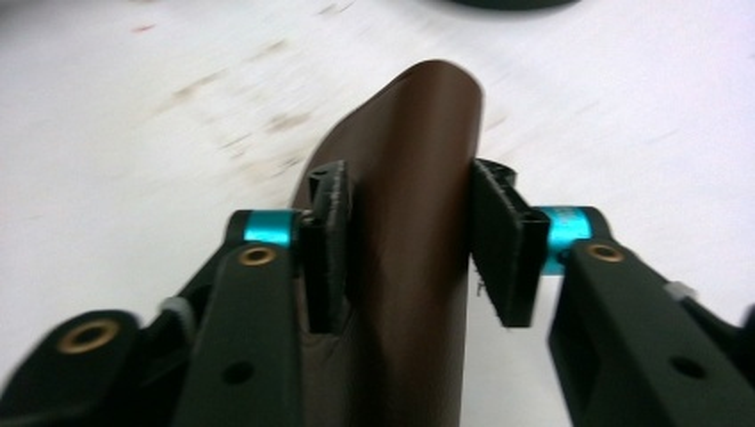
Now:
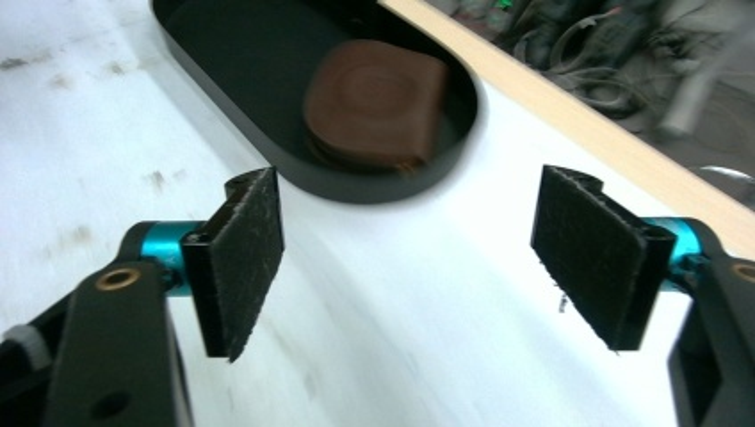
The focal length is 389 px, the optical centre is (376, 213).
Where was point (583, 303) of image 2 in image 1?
on the gripper
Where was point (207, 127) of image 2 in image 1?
out of view
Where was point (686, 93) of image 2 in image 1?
out of view
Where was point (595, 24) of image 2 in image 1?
out of view
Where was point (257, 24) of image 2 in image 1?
out of view
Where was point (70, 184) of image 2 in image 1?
[260, 18]
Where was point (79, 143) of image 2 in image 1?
out of view
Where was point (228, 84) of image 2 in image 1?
out of view
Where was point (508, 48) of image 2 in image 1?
out of view
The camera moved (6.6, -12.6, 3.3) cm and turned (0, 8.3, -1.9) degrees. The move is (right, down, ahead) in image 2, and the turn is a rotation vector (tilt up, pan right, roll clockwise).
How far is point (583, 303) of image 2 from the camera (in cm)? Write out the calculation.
Match in image 1: it moves with the camera, so can't triangulate
Depth by eye ~ 9.2 cm
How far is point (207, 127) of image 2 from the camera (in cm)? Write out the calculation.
Match in image 1: out of view, so can't triangulate
Depth by eye ~ 26.4 cm
